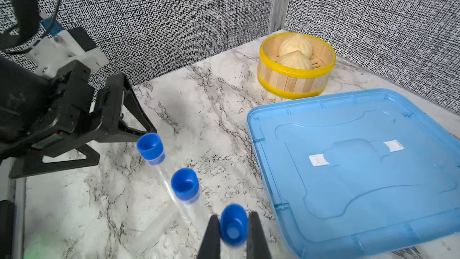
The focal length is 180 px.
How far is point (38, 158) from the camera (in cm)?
19.6
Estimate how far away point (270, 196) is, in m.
0.252
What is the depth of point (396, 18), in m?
0.420
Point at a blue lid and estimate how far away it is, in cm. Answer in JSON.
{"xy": [375, 184], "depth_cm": 26.9}
